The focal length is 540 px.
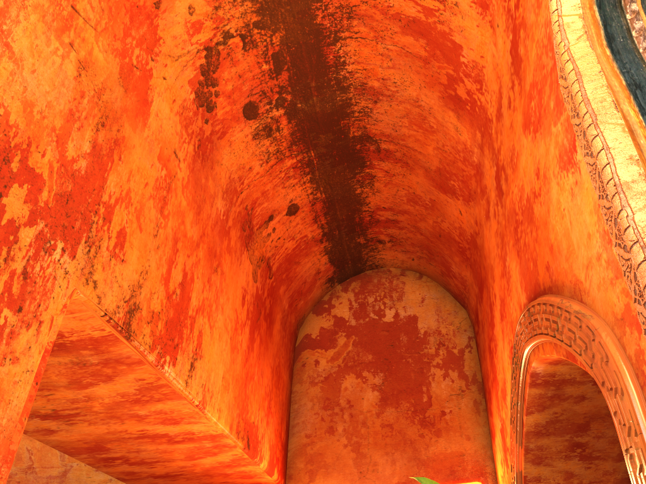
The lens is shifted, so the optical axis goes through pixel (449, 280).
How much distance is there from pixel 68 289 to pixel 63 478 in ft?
13.9

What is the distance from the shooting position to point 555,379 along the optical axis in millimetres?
3383

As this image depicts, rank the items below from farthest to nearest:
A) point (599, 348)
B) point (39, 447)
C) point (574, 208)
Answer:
point (39, 447)
point (574, 208)
point (599, 348)

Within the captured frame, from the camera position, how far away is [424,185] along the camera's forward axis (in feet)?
17.3

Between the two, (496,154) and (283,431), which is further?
(283,431)

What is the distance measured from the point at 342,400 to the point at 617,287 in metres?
4.46

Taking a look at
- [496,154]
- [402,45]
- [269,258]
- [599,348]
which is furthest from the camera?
[269,258]

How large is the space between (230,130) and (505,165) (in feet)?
6.80

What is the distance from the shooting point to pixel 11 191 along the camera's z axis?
6.20ft

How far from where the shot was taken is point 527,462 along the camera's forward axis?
3.78m

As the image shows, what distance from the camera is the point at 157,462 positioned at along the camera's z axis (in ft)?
13.5

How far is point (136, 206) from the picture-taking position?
2.76 meters

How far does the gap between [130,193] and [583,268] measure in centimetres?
226

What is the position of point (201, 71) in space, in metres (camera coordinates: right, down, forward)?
(-1.67, -1.37, 3.52)

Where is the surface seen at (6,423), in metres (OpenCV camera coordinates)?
(-1.47, 0.48, 1.78)

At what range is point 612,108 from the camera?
5.52 feet

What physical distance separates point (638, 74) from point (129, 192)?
243 cm

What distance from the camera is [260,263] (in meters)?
4.85

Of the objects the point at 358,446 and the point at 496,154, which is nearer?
the point at 496,154

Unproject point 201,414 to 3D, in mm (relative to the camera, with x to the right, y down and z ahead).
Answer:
(-1601, 867, 3460)

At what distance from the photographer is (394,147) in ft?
16.4

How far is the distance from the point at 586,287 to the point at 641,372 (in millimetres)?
534

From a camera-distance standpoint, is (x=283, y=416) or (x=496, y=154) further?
(x=283, y=416)
